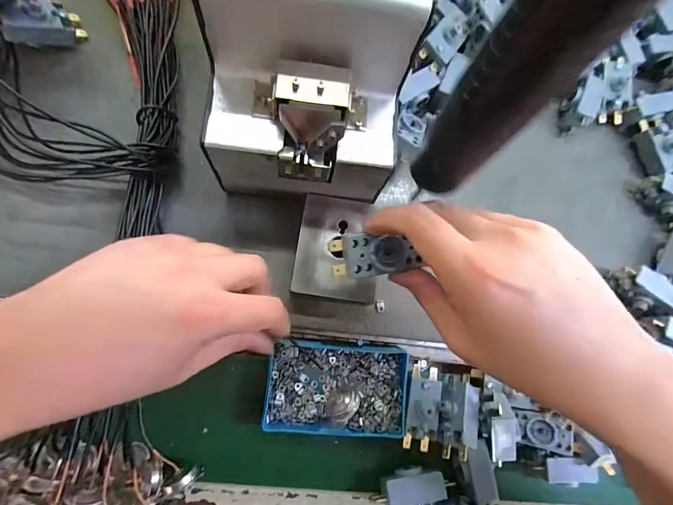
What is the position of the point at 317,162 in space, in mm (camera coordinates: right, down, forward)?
(-13, -62, 237)

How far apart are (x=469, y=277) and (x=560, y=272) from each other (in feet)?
0.138

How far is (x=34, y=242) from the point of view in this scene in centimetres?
28.0

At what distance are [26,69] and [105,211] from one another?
0.134 m

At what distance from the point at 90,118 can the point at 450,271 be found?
1.085ft

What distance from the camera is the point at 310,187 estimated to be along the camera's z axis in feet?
0.901

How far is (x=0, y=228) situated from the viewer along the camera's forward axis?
27.0 cm

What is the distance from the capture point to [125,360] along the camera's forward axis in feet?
0.514

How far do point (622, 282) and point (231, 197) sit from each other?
35.3cm

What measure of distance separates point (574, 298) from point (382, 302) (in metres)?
0.157

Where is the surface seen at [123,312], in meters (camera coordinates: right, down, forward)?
(-0.099, 0.028, 0.160)

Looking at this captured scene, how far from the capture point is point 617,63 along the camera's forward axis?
34.6cm

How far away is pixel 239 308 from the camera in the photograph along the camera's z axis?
17.9 cm

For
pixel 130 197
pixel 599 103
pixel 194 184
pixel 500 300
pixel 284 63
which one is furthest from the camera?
pixel 599 103

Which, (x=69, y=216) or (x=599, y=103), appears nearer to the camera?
(x=69, y=216)

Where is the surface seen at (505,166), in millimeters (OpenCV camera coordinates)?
(167, -85, 340)

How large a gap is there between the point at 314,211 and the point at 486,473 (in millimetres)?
254

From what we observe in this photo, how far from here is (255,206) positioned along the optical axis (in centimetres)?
29.2

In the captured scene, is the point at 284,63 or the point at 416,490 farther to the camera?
the point at 416,490

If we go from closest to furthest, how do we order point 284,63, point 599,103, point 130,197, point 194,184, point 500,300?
point 500,300, point 284,63, point 130,197, point 194,184, point 599,103

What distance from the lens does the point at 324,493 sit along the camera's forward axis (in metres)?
0.283

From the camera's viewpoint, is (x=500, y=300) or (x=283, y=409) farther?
(x=283, y=409)

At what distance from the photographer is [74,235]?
11.12 inches
